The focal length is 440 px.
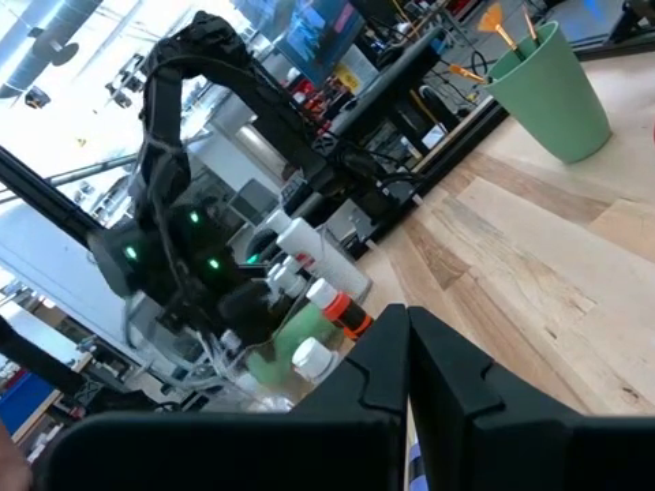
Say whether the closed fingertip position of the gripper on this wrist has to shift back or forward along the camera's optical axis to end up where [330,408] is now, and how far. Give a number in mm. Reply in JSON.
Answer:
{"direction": "back", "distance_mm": 47}

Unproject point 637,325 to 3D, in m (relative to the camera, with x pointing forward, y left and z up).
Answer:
(0.258, -0.193, -0.050)

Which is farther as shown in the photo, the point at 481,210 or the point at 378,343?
the point at 481,210

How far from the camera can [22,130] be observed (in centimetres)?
431.8

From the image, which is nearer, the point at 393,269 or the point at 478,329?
the point at 478,329

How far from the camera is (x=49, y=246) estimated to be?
3642 mm

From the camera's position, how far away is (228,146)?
4.97 meters

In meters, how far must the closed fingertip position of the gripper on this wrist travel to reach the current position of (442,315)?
0.34

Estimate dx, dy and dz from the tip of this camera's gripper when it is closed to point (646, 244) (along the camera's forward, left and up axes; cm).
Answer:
(18.8, -20.6, 2.0)

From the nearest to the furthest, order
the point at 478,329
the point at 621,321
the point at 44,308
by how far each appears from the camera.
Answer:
the point at 621,321
the point at 478,329
the point at 44,308

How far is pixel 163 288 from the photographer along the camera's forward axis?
1.683 ft

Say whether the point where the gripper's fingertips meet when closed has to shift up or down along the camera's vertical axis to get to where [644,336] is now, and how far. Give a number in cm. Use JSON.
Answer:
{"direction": "down", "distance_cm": 3.5}

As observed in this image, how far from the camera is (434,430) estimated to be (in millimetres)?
76

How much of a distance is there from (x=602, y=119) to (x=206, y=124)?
4913 millimetres

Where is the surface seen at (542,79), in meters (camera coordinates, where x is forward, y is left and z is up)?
(0.389, -0.196, 0.151)

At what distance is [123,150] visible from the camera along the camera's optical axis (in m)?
4.66

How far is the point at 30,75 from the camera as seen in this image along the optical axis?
4119 millimetres

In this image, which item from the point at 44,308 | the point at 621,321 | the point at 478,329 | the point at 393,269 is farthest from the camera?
the point at 44,308

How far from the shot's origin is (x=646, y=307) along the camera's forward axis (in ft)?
0.86

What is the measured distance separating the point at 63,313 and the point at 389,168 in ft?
13.04

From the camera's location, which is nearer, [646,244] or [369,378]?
[369,378]

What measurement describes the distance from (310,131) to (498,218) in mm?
352

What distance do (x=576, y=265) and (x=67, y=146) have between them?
5044mm

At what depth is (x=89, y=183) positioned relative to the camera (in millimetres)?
4617

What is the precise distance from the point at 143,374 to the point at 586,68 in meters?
3.66

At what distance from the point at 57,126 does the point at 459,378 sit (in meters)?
5.19

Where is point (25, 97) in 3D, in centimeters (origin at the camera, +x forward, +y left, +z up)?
(429.1, 273.3, 134.6)
